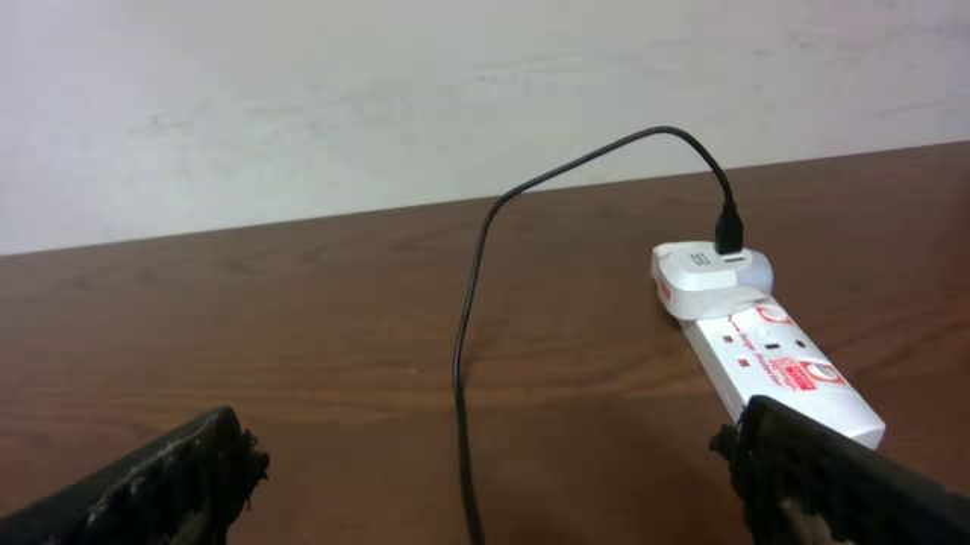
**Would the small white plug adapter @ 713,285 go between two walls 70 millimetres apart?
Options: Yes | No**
Yes

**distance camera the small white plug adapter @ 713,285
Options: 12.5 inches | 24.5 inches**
12.5 inches

